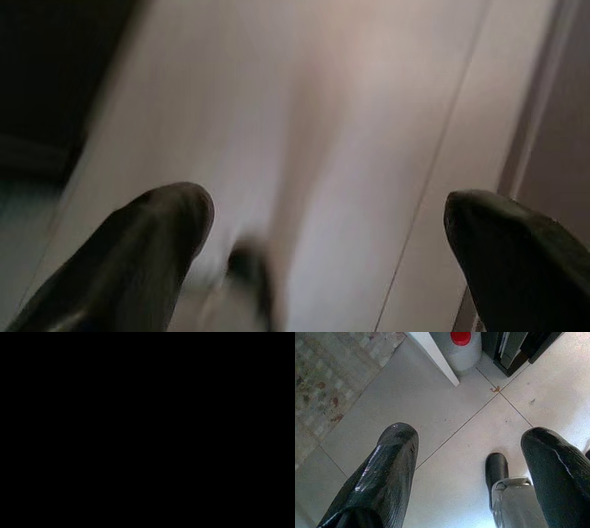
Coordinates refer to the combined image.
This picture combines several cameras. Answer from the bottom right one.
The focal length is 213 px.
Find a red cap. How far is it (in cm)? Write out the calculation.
Pixel: (456, 338)
Opposite edges: (450, 334), (470, 334)
Apparent size = 470 - 450 = 20 px
Physical size ≈ 4.4 cm
Distance = focal length * physical size / apparent size = 213 * 4.4 / 20 = 46.9 cm
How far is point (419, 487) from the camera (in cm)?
68.6
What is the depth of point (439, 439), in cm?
67.8
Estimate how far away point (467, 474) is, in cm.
66.7
